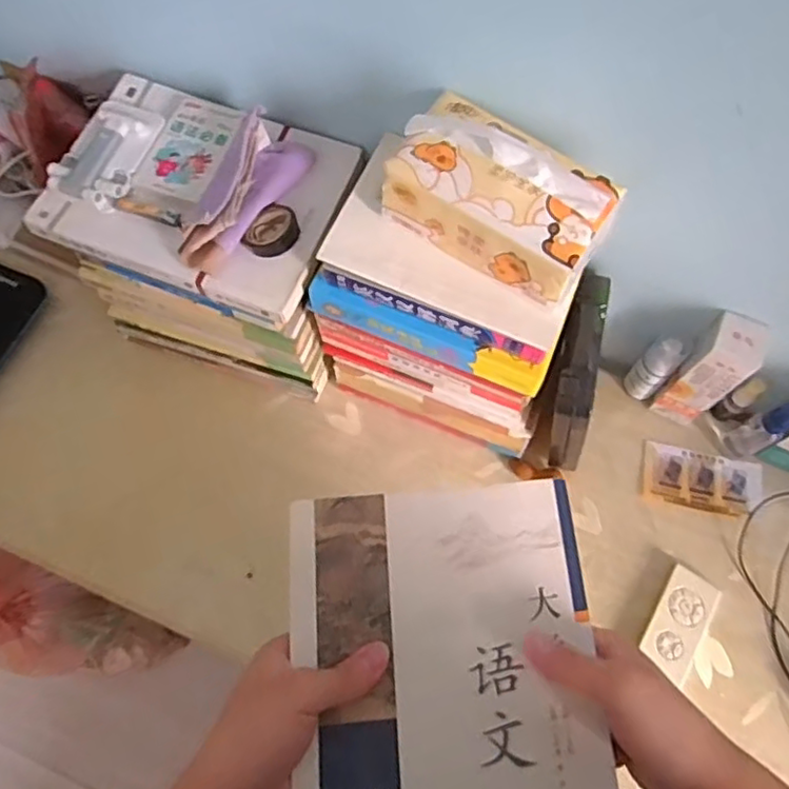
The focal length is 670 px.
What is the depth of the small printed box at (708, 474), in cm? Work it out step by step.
Edge pixels: (641, 468), (761, 493)
True size ~ 13.3 cm
Size in pixels = sqrt((761 - 641)**2 + (493 - 468)**2) = 123 px
Depth = focal length * true size / size in pixels = 670 * 13.3 / 123 = 72.4 cm
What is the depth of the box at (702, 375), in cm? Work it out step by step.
Edge pixels: (757, 320), (676, 422)
True size ~ 13.0 cm
Size in pixels = sqrt((757 - 676)**2 + (422 - 320)**2) = 130 px
Depth = focal length * true size / size in pixels = 670 * 13.0 / 130 = 67.0 cm
